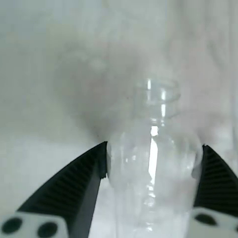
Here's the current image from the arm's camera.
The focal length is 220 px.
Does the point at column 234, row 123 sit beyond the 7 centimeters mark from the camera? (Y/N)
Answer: Y.
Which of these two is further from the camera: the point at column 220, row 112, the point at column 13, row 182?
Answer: The point at column 13, row 182 is deeper.
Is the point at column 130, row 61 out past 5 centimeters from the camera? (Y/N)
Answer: Y.
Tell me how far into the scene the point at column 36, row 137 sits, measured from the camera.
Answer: Maybe 12.6 centimeters.
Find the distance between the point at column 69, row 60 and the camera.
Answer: Roughly 10.5 centimeters.
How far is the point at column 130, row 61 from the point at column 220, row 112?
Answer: I get 5.5 centimeters.
